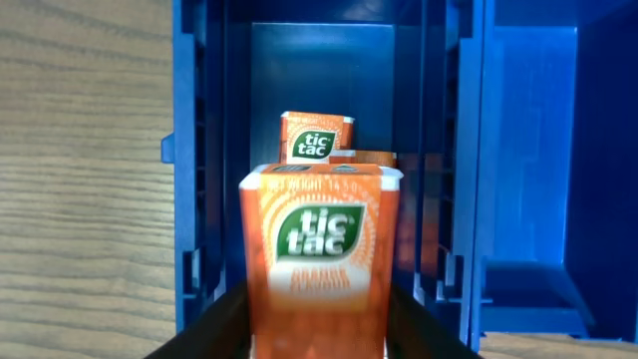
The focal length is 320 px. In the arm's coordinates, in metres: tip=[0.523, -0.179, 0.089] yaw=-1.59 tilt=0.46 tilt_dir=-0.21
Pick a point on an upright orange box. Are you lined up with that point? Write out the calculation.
Upright orange box: pixel (321, 239)
Going straight down, the gripper lands at: (312, 299)
Error right in the image ≈ 0.002 m
Error up in the image ≈ 0.022 m
Image right, in the arm's axes = (cos(yaw), sin(yaw)) = (cos(-1.59), sin(-1.59)) = (-0.019, -1.000)
Image up, in the arm's axes = (-sin(yaw), cos(yaw)) = (1.000, -0.019)
Move = error right * image right + error up * image up = 0.002 * (-0.019, -1.000) + 0.022 * (1.000, -0.019) = (0.022, -0.002) m
Target = tip + move = (0.523, -0.179) + (0.022, -0.002) = (0.545, -0.181) m
Distance to move = sqrt(0.022^2 + (-0.002)^2) = 0.022 m
Lined up (within 0.02 m)? 0.022 >= 0.02, so no
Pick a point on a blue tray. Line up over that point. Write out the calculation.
Blue tray: pixel (199, 150)
Going straight down, the gripper lands at: (312, 299)
Error right in the image ≈ -0.038 m
Error up in the image ≈ 0.045 m
Image right, in the arm's axes = (cos(yaw), sin(yaw)) = (cos(-1.59), sin(-1.59)) = (-0.019, -1.000)
Image up, in the arm's axes = (-sin(yaw), cos(yaw)) = (1.000, -0.019)
Move = error right * image right + error up * image up = -0.038 * (-0.019, -1.000) + 0.045 * (1.000, -0.019) = (0.046, 0.037) m
Target = tip + move = (0.523, -0.179) + (0.046, 0.037) = (0.569, -0.142) m
Distance to move = sqrt(0.046^2 + 0.037^2) = 0.059 m
Already lined up (within 0.02 m)? 0.059 >= 0.02, so no
